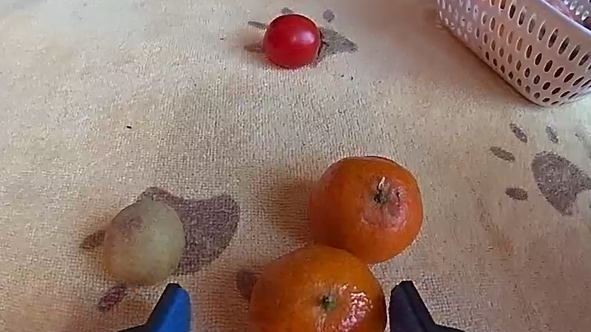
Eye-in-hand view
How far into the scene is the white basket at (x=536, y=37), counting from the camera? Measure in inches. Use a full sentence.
From the lens, the white basket at (x=536, y=37) is about 7.5 inches away.
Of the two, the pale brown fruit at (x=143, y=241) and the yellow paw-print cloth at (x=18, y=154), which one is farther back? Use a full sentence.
Looking at the pale brown fruit at (x=143, y=241) and the yellow paw-print cloth at (x=18, y=154), the one further back is the yellow paw-print cloth.
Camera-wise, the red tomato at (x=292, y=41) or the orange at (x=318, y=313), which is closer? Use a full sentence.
Comparing the red tomato at (x=292, y=41) and the orange at (x=318, y=313), the smaller distance from the camera belongs to the orange.
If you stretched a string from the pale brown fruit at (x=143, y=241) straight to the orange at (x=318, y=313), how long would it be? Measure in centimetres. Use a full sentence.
As the crow flies, the pale brown fruit at (x=143, y=241) to the orange at (x=318, y=313) is 5.8 centimetres.
